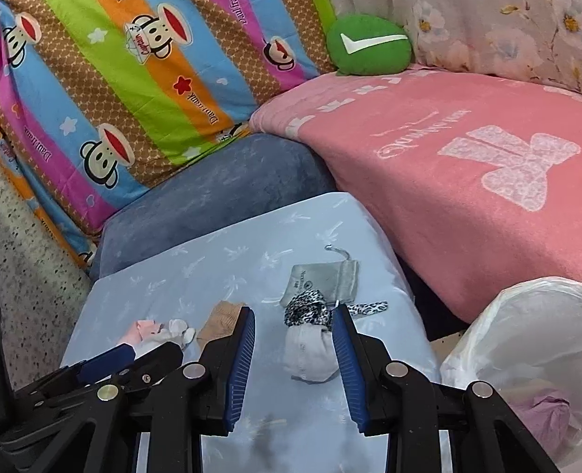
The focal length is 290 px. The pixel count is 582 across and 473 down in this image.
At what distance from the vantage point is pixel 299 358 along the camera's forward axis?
27.1cm

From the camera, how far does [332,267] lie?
396mm

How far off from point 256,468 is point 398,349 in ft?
0.63

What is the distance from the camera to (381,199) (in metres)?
0.56

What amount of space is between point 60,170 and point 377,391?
107.6 centimetres

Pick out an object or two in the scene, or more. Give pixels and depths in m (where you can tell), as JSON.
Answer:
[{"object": "striped monkey-print pillow", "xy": [126, 72], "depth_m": 0.723}, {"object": "purple wad", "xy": [543, 414]}, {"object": "grey-white wad", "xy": [311, 353], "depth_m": 0.268}, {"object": "pink blanket", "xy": [478, 213], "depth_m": 0.335}, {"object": "green round cushion", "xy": [367, 44], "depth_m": 0.954}]

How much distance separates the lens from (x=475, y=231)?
1.140 feet

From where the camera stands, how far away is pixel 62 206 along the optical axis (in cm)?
78.8

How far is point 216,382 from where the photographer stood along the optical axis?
0.08 metres

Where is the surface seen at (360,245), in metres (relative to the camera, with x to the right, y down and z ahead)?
(0.101, 0.013, 0.413)

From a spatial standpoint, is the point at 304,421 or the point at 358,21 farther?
the point at 358,21

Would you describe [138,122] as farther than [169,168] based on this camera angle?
No

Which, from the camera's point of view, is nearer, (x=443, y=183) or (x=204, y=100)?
(x=443, y=183)

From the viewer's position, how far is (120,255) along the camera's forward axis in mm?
684

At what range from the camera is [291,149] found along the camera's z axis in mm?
809

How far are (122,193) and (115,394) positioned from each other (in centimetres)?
104.2

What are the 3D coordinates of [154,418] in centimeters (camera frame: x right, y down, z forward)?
(-3.6, 4.7, 5.9)

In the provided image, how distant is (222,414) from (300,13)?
1276mm
